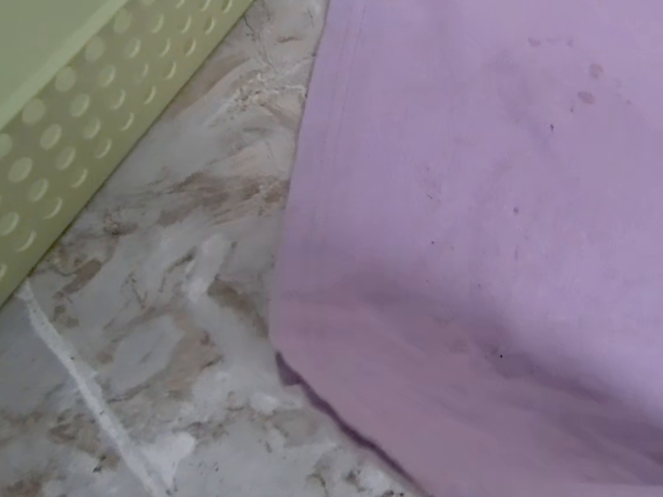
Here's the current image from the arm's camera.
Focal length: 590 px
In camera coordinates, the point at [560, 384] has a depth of 26 centimeters.
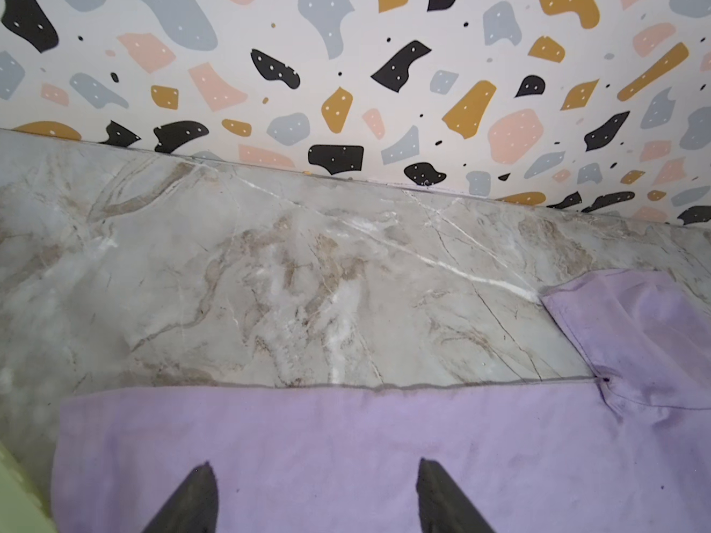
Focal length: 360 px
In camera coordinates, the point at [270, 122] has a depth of 32 centimeters.
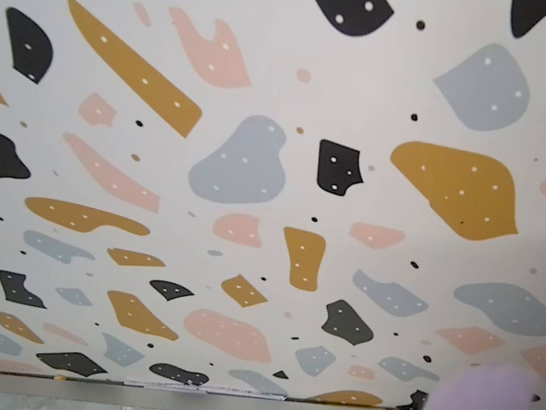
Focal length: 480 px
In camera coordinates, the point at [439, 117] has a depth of 17 centimeters.
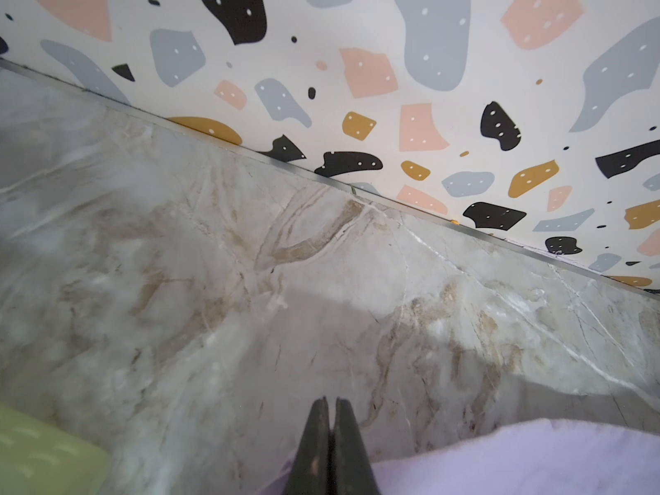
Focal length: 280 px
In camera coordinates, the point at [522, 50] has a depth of 14 centimeters.
